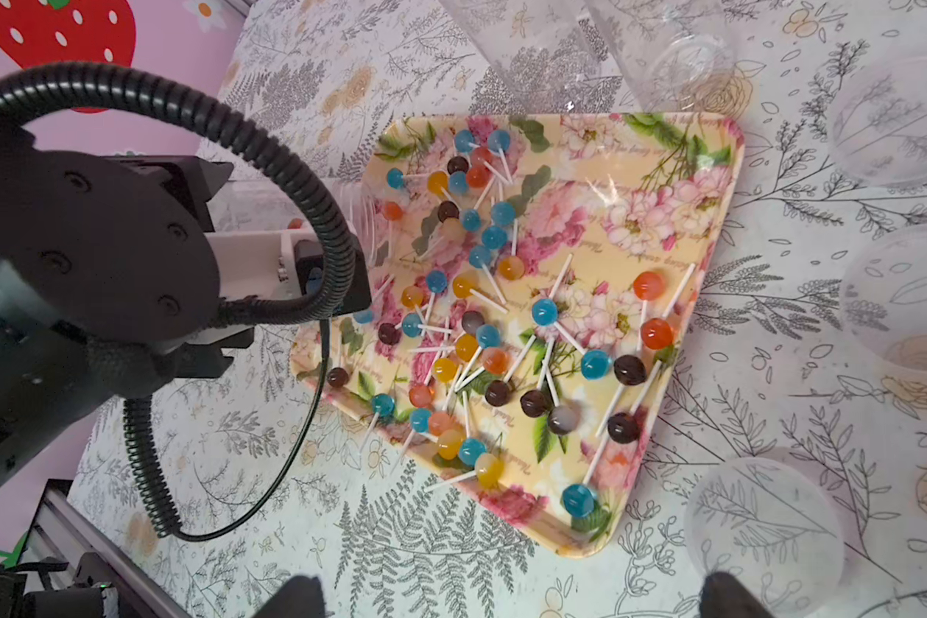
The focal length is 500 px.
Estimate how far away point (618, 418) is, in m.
0.23
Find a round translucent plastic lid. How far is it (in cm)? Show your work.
Position in the image: (914, 108)
Edge pixels: (908, 54), (917, 182)
Apparent span = √((917 - 908)² + (182 - 54)²) = 128 px
Real span ≈ 5.6 cm
Depth = focal length × real span / apparent span = 500 × 5.6 / 128 = 21.9 cm
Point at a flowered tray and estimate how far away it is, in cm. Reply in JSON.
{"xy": [620, 191], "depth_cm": 28.2}
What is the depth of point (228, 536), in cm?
40.3
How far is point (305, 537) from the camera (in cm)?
35.2
